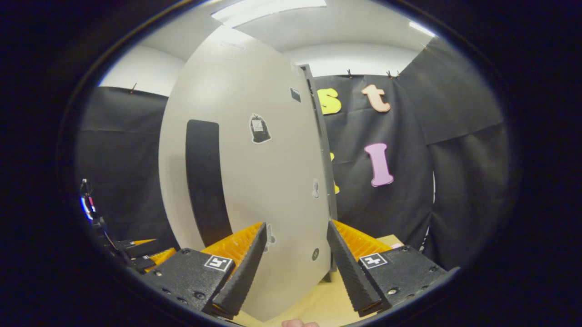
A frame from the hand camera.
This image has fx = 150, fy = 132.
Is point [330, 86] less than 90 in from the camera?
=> Yes
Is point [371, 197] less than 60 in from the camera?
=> Yes
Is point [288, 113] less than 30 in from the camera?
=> Yes
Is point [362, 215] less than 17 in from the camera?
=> No
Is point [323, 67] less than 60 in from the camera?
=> Yes
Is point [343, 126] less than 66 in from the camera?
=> Yes
